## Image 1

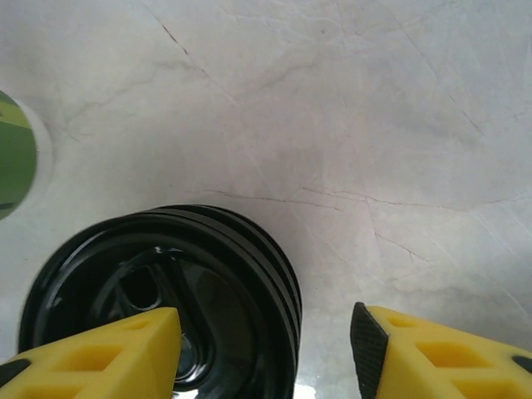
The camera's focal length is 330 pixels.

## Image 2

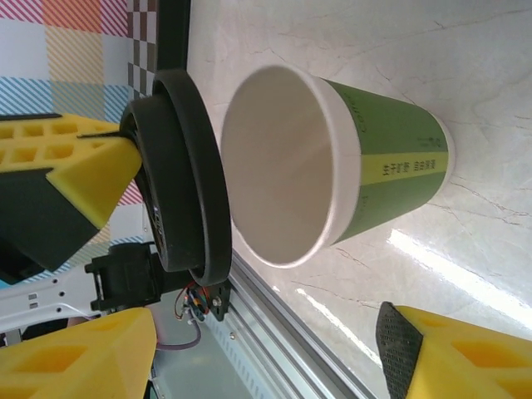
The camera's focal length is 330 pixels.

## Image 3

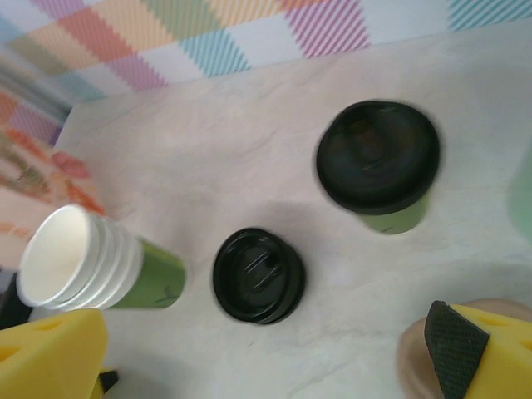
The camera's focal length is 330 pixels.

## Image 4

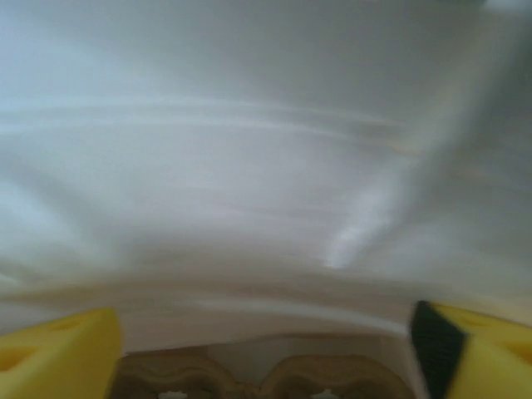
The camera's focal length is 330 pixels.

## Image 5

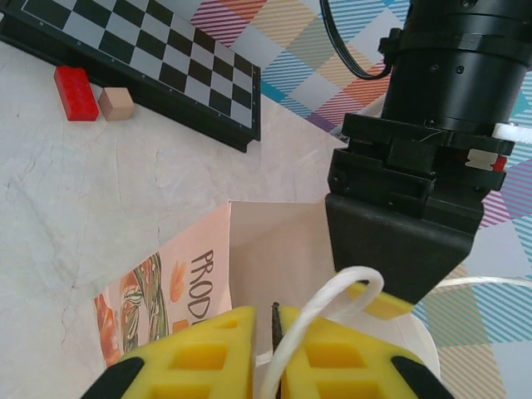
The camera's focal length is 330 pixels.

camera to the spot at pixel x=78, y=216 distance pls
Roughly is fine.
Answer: Approx. 35 cm
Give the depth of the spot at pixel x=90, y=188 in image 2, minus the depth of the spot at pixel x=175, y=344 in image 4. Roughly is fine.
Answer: -12 cm
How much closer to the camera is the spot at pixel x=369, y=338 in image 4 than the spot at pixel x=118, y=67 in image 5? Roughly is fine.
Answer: 16 cm
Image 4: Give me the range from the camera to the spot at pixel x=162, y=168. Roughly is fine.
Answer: Approx. 30 cm
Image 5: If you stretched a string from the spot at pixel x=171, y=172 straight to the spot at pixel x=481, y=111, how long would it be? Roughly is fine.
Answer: Approx. 38 cm
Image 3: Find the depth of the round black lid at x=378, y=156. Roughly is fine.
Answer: Approx. 22 cm
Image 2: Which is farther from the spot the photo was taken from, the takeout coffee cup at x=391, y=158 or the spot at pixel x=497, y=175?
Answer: The spot at pixel x=497, y=175
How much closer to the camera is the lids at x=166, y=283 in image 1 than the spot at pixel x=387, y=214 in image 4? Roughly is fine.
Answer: 16 cm
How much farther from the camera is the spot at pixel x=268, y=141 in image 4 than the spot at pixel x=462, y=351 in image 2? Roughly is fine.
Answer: 23 cm
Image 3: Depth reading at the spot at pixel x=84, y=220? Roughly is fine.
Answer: Approx. 28 cm
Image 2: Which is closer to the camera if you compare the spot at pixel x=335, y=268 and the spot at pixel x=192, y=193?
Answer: The spot at pixel x=192, y=193
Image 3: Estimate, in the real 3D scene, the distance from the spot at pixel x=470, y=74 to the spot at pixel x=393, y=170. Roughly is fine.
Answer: Approx. 21 cm
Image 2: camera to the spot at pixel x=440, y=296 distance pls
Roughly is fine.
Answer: Approx. 20 cm
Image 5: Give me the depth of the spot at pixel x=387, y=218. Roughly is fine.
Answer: Approx. 14 cm
